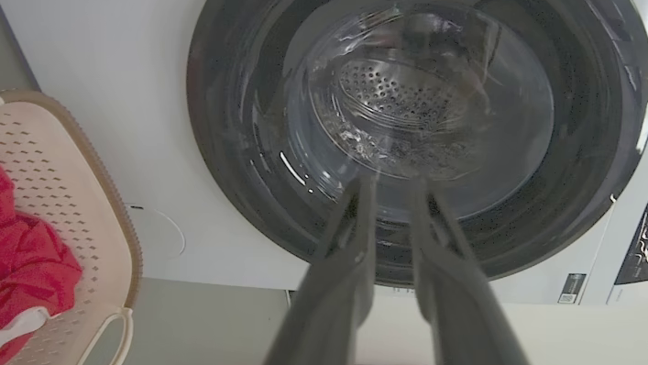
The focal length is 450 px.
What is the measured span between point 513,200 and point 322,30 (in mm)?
297

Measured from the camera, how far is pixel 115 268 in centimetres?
57.9

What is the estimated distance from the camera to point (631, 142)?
43.2 cm

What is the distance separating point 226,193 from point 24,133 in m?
0.207

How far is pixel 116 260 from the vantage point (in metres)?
0.577

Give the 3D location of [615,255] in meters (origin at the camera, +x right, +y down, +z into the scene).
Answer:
(0.403, 0.104, 0.575)

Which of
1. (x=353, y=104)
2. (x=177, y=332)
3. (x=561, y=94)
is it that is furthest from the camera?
(x=177, y=332)

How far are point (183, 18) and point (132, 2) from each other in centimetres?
5.4

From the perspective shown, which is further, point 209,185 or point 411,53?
point 209,185

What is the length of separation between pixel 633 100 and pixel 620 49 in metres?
0.061

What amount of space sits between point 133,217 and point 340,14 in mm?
423

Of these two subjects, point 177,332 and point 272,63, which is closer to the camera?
point 272,63

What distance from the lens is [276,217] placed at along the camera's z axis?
60.9cm

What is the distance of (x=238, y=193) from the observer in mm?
581

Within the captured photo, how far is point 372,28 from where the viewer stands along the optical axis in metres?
0.458

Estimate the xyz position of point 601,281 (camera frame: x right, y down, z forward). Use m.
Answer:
(0.404, 0.147, 0.610)

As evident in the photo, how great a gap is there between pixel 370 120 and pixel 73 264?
37.7 centimetres

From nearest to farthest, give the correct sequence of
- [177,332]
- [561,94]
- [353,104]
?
[561,94] < [353,104] < [177,332]

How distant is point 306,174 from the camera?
1.931ft

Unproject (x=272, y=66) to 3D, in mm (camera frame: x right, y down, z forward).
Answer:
(-53, -122, 483)

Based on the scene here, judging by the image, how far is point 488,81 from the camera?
458 millimetres

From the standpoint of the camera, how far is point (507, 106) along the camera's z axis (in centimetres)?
46.7
